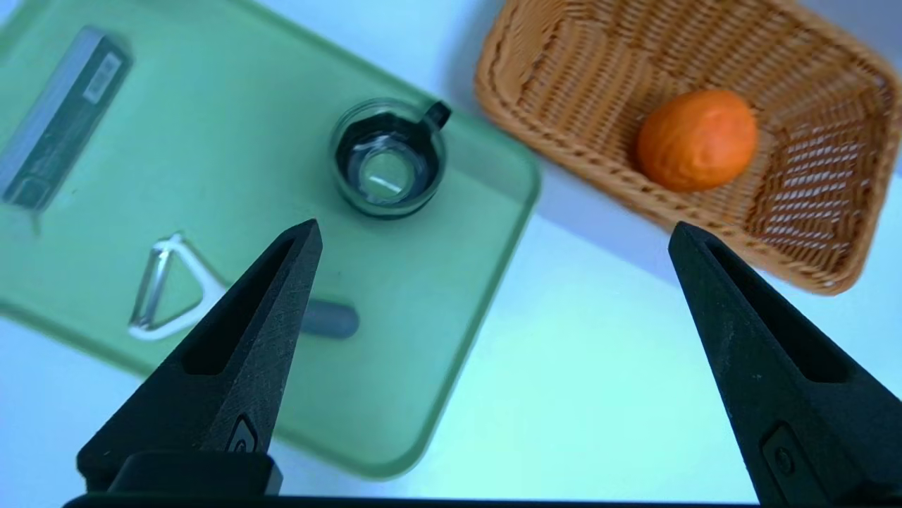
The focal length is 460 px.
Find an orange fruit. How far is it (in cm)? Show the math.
Location: (697, 140)
Opposite edges: (691, 91), (701, 191)
Size in the image = √((701 - 691)² + (191 - 91)²) = 100 px
Physical size ≈ 6.9 cm
Distance = focal length · physical size / size in the image = 460 · 6.9 / 100 = 31.7 cm
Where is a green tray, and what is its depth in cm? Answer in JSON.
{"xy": [423, 296], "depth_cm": 33.6}
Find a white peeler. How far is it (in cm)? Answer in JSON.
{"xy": [165, 293], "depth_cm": 30.6}
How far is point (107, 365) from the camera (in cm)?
29.6
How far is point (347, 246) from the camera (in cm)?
33.2
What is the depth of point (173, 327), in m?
0.296
